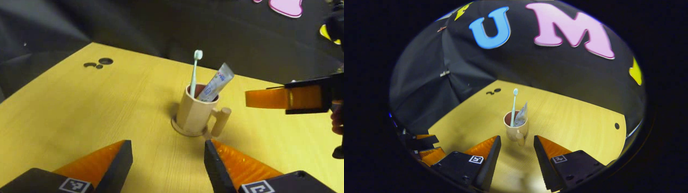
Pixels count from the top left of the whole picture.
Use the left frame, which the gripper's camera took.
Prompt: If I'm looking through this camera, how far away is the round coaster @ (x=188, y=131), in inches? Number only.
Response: 15.9

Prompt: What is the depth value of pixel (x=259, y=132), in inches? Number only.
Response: 16.9

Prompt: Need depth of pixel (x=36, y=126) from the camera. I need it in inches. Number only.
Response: 12.1

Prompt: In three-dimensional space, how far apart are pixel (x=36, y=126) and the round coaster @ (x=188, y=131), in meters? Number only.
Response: 0.346

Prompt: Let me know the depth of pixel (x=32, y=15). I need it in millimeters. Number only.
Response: 470

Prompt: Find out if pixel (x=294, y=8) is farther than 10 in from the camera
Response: yes

